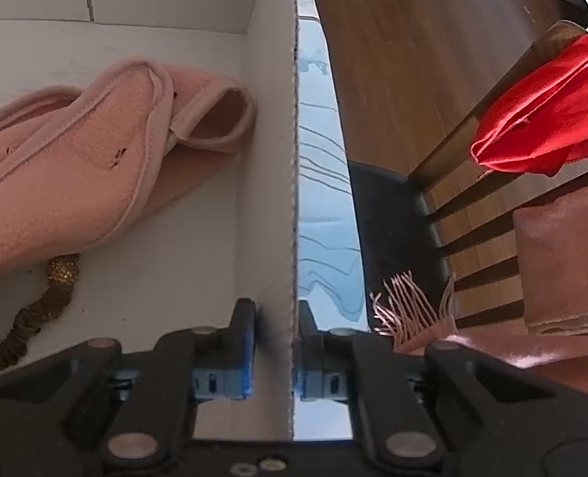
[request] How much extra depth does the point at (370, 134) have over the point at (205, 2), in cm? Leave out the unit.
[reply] 91.6
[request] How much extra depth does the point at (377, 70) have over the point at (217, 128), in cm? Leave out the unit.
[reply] 101.9
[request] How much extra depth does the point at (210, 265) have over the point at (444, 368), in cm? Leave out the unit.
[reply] 14.8
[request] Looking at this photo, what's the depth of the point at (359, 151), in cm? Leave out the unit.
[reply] 113.6
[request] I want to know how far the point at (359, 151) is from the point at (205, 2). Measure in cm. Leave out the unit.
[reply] 92.1
